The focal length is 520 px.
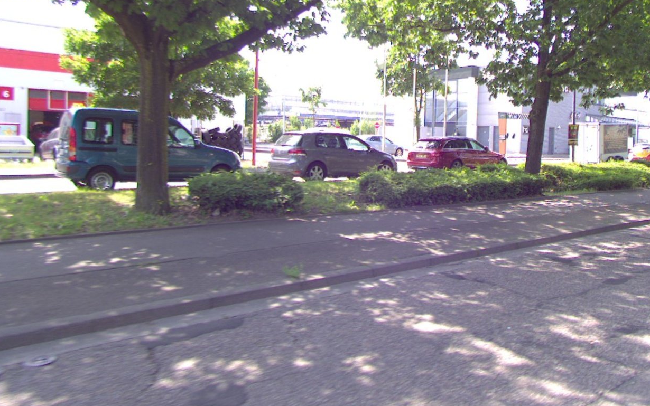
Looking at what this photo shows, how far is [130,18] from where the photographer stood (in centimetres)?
863

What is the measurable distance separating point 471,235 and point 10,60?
29935 millimetres

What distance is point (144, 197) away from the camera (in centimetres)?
903

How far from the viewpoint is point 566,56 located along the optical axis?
1467 centimetres

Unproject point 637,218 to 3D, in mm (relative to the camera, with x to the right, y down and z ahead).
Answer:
(6597, 336, 10627)

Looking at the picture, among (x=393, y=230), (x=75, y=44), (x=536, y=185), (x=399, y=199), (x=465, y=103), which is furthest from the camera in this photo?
(x=465, y=103)

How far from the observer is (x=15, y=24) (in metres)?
29.5

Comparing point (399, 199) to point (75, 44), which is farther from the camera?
point (75, 44)

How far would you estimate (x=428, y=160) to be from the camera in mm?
18092

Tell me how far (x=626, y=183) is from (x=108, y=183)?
51.7 feet

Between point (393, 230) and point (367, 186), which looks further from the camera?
point (367, 186)

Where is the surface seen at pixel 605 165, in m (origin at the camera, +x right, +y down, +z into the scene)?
(11.31, -1.41, 20.20)

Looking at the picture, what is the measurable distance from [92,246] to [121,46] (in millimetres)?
4120

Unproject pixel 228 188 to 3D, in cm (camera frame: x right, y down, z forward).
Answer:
(-159, -25, 893)

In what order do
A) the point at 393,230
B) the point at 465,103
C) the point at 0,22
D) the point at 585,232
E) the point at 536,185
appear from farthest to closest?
the point at 465,103 > the point at 0,22 > the point at 536,185 > the point at 585,232 > the point at 393,230

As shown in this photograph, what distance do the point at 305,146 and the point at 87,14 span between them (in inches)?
248

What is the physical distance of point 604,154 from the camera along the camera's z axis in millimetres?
24303

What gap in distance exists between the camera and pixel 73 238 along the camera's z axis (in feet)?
23.4

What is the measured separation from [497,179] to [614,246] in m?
4.63

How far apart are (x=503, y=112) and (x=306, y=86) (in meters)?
25.5

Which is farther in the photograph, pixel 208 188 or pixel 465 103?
pixel 465 103

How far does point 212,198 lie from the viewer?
8709mm

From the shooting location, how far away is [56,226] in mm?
7641
